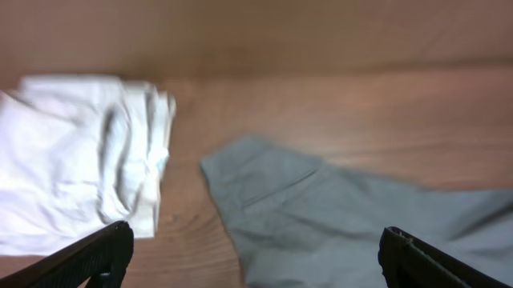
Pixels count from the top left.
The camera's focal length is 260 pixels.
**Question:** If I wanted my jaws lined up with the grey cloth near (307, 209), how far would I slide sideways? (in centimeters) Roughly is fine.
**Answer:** 8 centimeters right

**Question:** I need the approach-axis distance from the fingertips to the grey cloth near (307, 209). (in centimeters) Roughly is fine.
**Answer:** 27 centimeters

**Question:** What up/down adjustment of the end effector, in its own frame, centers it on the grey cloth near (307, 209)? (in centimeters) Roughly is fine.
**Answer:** 21 centimeters down

